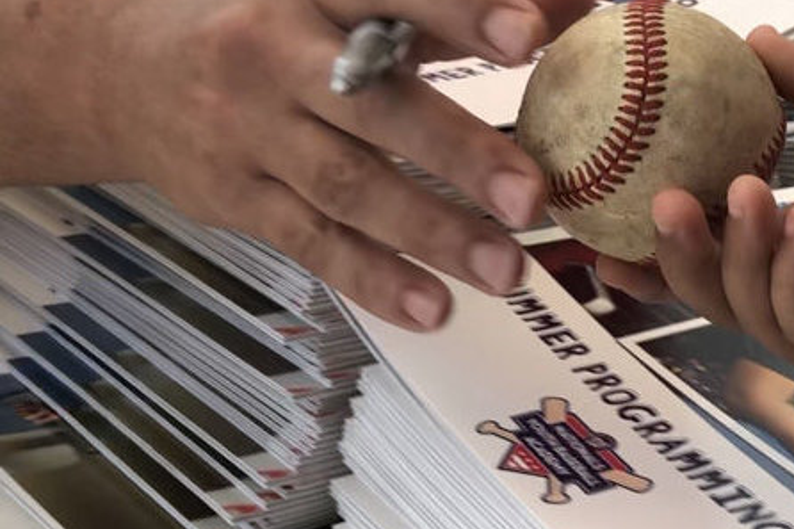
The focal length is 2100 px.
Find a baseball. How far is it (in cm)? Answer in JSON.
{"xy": [645, 120], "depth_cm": 58.9}
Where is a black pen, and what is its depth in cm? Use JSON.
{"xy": [374, 48], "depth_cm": 55.5}
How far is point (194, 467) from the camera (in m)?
0.66
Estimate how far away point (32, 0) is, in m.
0.64
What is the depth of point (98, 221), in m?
0.70
